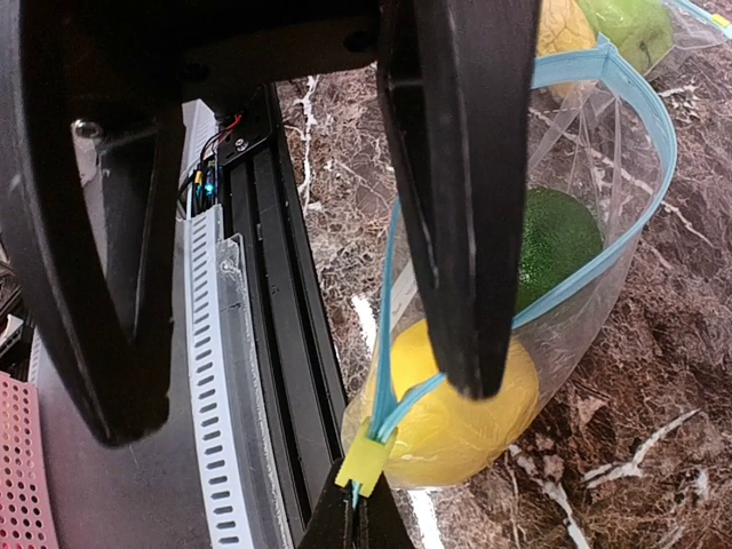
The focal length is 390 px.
the spot at pixel <396, 110> z distance from camera:
7.1cm.
distance to the spot at pixel <383, 180> minus distance to the spot at pixel <153, 160>:
21.7cm.
measured distance the spot at pixel <214, 439> to the spot at pixel <383, 180>:
22.7cm.
the spot at pixel <384, 25> distance to camera:
7.1cm.
lens-to-spot at pixel <214, 439> distance:
25.1cm.
which farther the spot at pixel <543, 116> vs the spot at pixel <221, 284>:
The spot at pixel <221, 284>.
the spot at pixel <396, 110> to the spot at pixel <543, 116> dist:
23.8cm.
